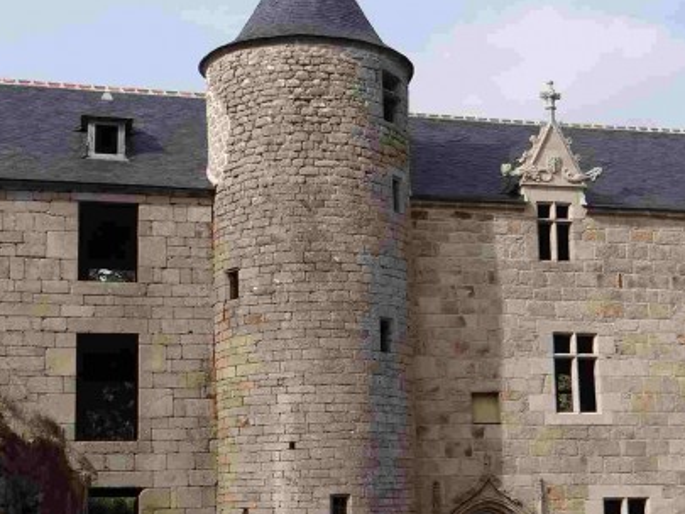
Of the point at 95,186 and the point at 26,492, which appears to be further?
the point at 95,186

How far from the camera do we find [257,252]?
2066 centimetres

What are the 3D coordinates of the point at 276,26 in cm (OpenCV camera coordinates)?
(-117, -422, 2171)

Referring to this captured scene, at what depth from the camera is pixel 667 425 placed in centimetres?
2213

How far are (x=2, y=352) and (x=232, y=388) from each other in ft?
13.0

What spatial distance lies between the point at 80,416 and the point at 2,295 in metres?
4.33

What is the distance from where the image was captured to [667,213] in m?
23.1

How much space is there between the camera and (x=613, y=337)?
73.2ft

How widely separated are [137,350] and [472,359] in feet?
20.5

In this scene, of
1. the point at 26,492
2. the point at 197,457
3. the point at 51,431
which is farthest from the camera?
the point at 197,457

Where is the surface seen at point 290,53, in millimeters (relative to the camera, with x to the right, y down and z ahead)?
(-915, -3672, 21354)

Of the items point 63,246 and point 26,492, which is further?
point 63,246

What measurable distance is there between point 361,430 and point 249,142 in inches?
221

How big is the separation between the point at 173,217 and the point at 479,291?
5948 millimetres

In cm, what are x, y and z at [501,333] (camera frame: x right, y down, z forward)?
(309, 149, 2205)

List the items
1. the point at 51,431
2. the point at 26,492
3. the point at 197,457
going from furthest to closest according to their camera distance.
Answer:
the point at 197,457 > the point at 51,431 > the point at 26,492

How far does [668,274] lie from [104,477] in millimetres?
11676

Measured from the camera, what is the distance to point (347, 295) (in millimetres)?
20350

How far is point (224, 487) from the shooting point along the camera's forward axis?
20458mm

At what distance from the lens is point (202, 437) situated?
2095 cm

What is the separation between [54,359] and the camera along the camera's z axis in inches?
816

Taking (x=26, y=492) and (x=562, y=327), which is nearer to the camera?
(x=26, y=492)

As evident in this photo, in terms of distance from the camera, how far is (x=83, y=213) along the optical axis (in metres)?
22.3
